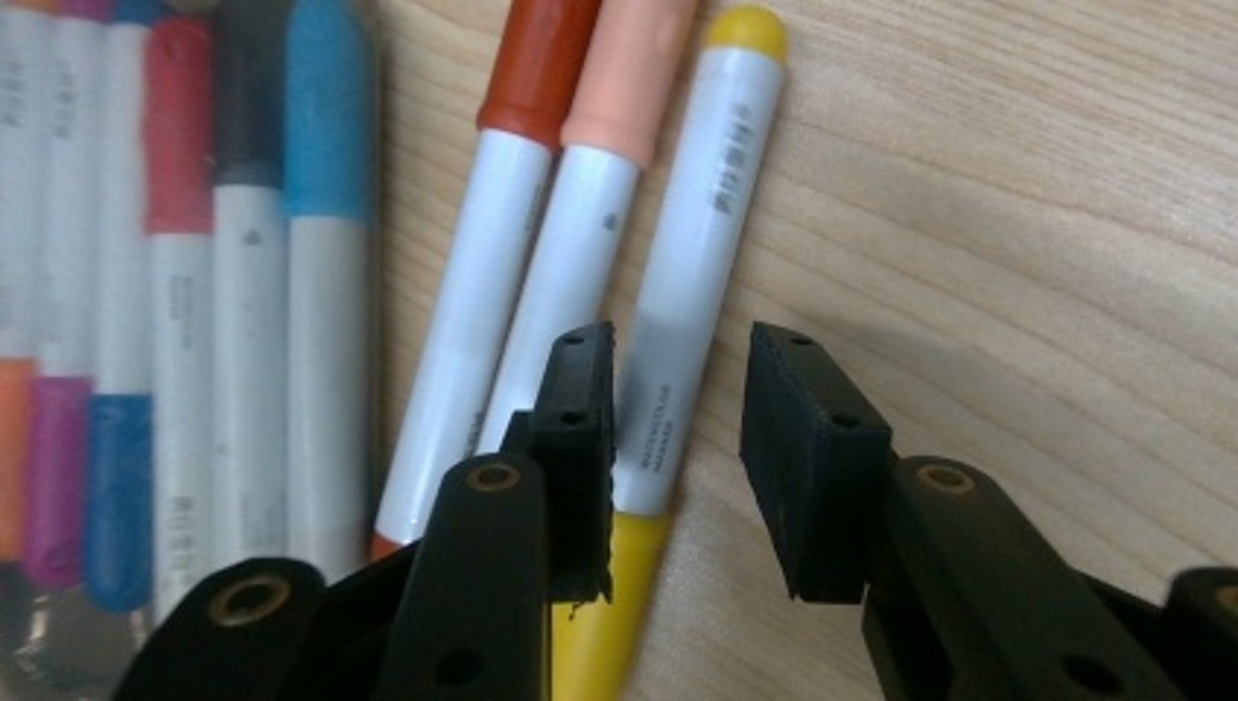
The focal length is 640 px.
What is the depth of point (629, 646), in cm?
12.0
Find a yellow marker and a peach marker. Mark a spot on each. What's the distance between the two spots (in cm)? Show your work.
Yellow marker: at (699, 255), depth ≈ 10.9 cm
Peach marker: at (591, 220), depth ≈ 11.4 cm
Offset across the image ≈ 2.0 cm
Depth offset = 11.4 - 10.9 = 0.5 cm
Total distance = sqrt(offset across the image^2 + depth offset^2) = sqrt(2.0^2 + 0.5^2) = 2.1 cm
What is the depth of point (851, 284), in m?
0.115
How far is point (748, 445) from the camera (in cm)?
10.2
